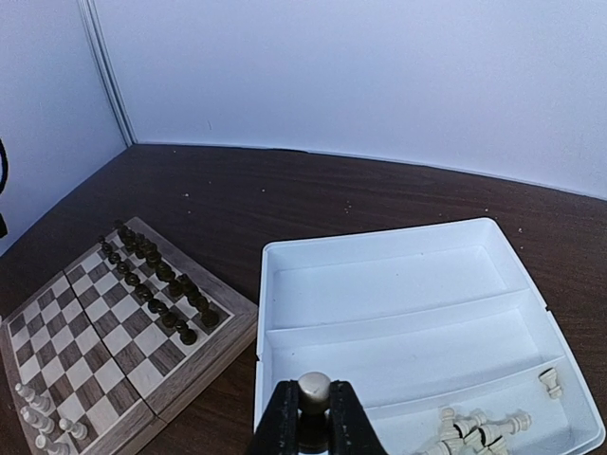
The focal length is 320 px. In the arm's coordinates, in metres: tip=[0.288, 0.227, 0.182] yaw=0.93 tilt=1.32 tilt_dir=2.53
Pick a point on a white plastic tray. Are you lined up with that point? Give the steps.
White plastic tray: at (429, 317)
Spot straight below the gripper: (313, 397)
Error right in the image ~ 0.092 m
Error up in the image ~ 0.125 m
Image right, in the arm's axes = (cos(yaw), sin(yaw)) = (cos(0.93), sin(0.93)) = (0.598, 0.802)
Image up, in the arm's axes = (-sin(yaw), cos(yaw)) = (-0.802, 0.598)
Move = error right * image right + error up * image up = 0.092 * (0.598, 0.802) + 0.125 * (-0.802, 0.598) = (-0.045, 0.149) m
New position = tip + move = (0.288, 0.227) + (-0.045, 0.149) = (0.243, 0.376) m
Length of the move = sqrt((-0.045)**2 + 0.149**2) = 0.156 m
Lined up (within 0.02 m)? 0.156 >= 0.02, so no
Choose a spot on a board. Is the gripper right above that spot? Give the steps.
Board: at (117, 373)
Spot straight below the gripper: (313, 397)
Error right in the image ~ -0.206 m
Error up in the image ~ 0.069 m
Image right, in the arm's axes = (cos(yaw), sin(yaw)) = (cos(0.93), sin(0.93)) = (0.598, 0.802)
Image up, in the arm's axes = (-sin(yaw), cos(yaw)) = (-0.802, 0.598)
Move = error right * image right + error up * image up = -0.206 * (0.598, 0.802) + 0.069 * (-0.802, 0.598) = (-0.179, -0.124) m
New position = tip + move = (0.288, 0.227) + (-0.179, -0.124) = (0.109, 0.103) m
Length of the move = sqrt((-0.179)**2 + (-0.124)**2) = 0.218 m
Lined up (within 0.02 m)? 0.218 >= 0.02, so no
